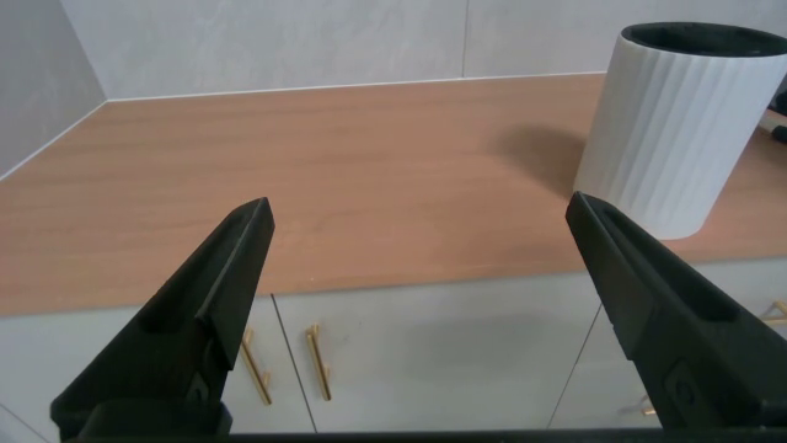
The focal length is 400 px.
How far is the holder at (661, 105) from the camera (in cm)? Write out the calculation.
True span ≈ 15.2 cm
Edge pixels: (606, 75), (743, 150)
Span in pixels = √((743 - 606)² + (150 - 75)²) = 156 px
Distance from the camera = focal length × true span / span in pixels = 400 × 15.2 / 156 = 39.0 cm
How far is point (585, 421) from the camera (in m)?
0.728
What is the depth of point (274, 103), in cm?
82.4
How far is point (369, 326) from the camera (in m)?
0.479
